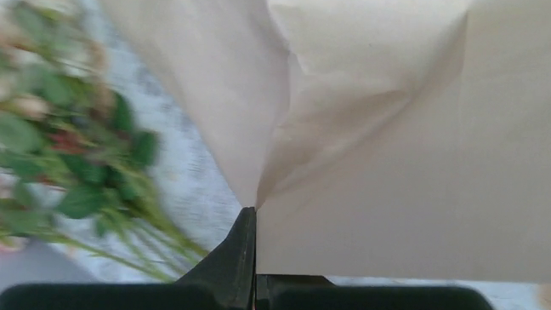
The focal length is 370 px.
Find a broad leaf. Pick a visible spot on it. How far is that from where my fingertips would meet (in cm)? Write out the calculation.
Where the fingertips would meet: pixel (258, 214), depth ≈ 14.9 cm
Broad leaf: pixel (82, 202), depth ≈ 32.8 cm
Ahead = object depth - fingertip depth = 32.8 - 14.9 = 17.9 cm
Right of the fingertips ≈ -16.1 cm
Down from the fingertips ≈ 1.2 cm
Straight-line distance = √(ahead² + right² + down²) = √(17.9² + (-16.1)² + 1.2²) = 24.1 cm
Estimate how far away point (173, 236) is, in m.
0.366
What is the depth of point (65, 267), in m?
0.497
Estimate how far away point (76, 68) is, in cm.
32.4
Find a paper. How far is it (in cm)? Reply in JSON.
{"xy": [395, 88], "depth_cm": 20.3}
